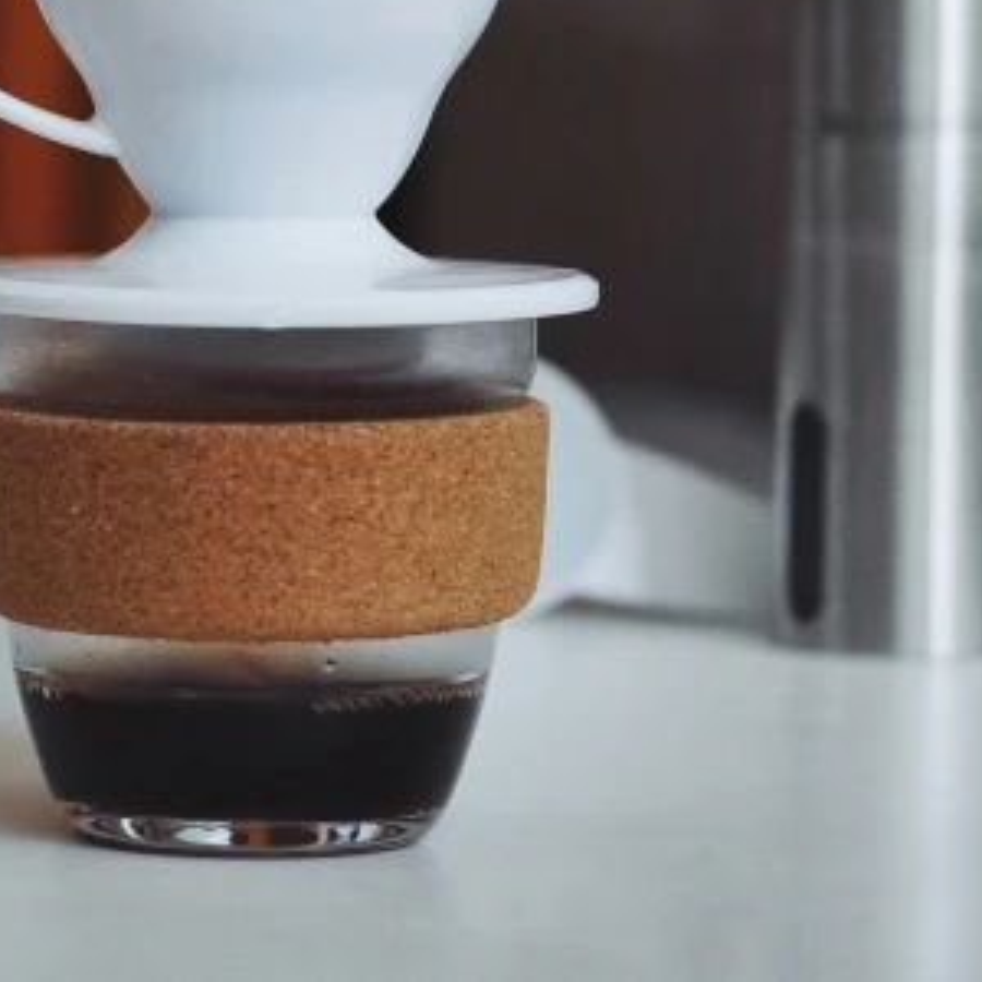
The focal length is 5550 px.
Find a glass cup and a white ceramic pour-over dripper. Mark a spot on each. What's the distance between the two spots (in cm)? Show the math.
Glass cup: pixel (250, 695), depth ≈ 83.4 cm
White ceramic pour-over dripper: pixel (243, 40), depth ≈ 83.2 cm
Offset in the image plane ≈ 9.8 cm
Depth offset = 83.4 − 83.2 = 0.2 cm
Straight-line distance = √(offset in the image plane² + depth offset²) = √(9.8² + 0.2²) = 9.8 cm
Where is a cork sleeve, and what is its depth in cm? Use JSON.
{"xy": [253, 522], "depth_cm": 82.6}
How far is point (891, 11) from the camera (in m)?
1.032
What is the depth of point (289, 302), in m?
0.823
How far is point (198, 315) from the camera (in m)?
0.823
